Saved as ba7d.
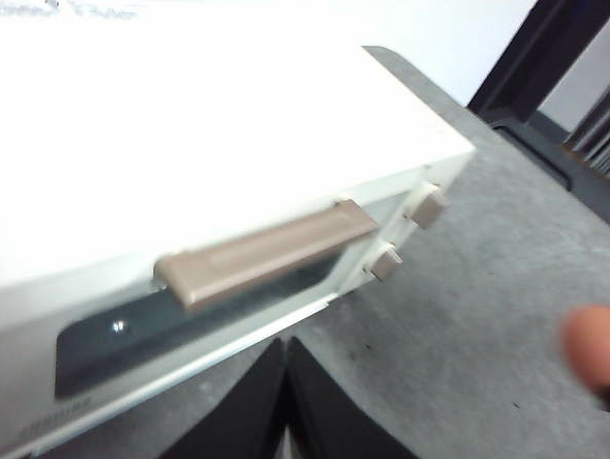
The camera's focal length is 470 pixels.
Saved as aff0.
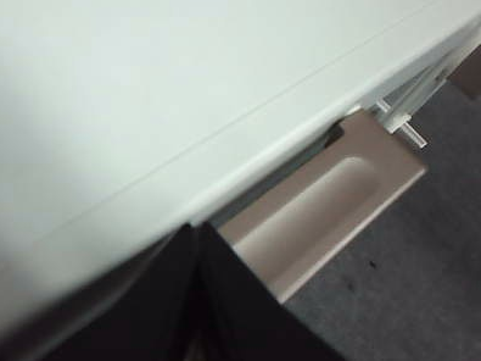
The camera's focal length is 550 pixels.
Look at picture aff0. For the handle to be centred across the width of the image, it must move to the left.
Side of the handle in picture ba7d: left.
